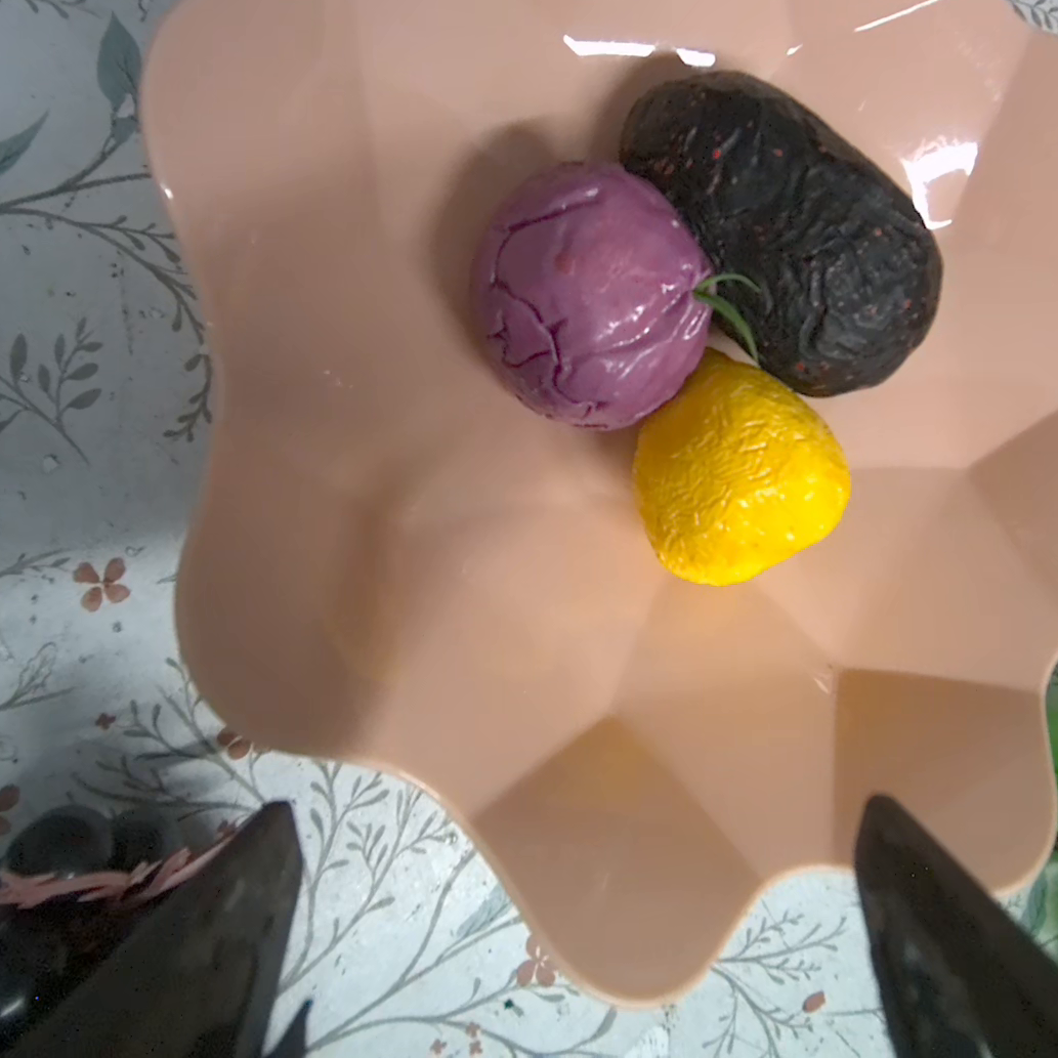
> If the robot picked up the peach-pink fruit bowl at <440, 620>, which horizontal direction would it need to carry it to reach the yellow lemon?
Right.
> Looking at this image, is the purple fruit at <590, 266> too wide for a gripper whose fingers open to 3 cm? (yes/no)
Yes.
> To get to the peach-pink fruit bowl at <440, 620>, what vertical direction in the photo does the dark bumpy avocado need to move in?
Down.
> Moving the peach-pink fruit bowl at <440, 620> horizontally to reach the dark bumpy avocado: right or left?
Right.
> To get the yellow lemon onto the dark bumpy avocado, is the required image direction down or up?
Up.
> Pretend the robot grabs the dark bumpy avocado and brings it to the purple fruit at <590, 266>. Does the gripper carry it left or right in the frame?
Left.
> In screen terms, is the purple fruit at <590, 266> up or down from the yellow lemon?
Up.
